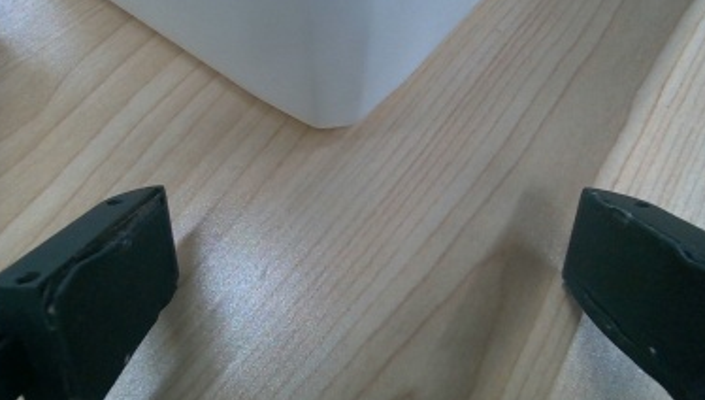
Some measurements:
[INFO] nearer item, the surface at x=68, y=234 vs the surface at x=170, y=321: the surface at x=68, y=234
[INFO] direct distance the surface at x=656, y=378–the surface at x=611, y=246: 2 cm
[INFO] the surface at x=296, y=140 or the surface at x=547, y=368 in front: the surface at x=547, y=368
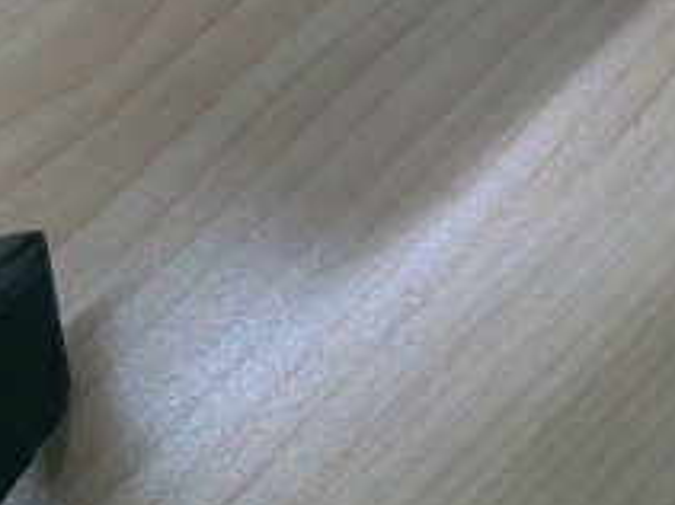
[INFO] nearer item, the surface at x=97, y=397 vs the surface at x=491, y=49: the surface at x=97, y=397
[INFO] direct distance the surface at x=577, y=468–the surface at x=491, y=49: 7 cm
